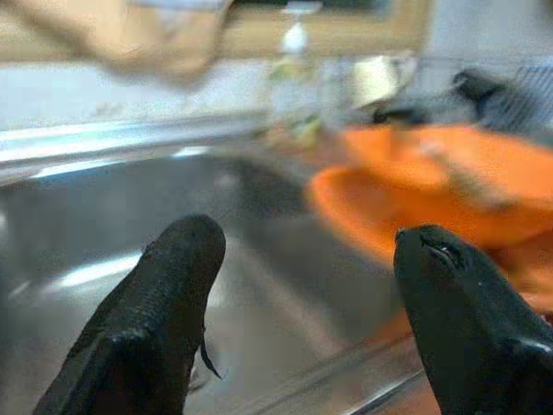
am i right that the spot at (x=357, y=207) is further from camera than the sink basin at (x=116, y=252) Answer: no
